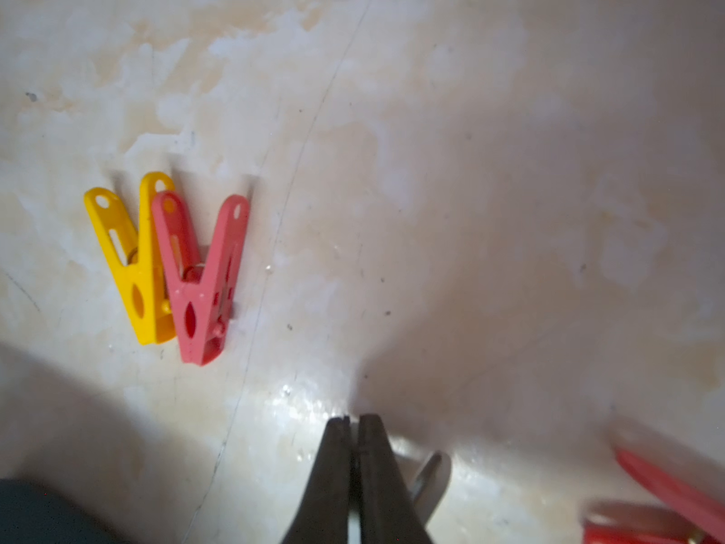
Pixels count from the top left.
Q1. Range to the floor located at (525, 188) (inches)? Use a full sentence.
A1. The distance between the lens and the floor located at (525, 188) is 3.4 in.

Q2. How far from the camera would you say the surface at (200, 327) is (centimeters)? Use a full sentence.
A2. Measured from the camera, the surface at (200, 327) is 9.9 cm away.

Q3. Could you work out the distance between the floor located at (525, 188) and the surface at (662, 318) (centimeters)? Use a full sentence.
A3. The real-world distance between the floor located at (525, 188) and the surface at (662, 318) is approximately 4.8 cm.

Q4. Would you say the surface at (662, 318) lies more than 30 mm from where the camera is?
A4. Yes

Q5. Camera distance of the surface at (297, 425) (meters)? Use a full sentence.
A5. The camera is separated from the surface at (297, 425) by 0.111 m.

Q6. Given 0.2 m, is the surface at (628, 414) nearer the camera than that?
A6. Yes

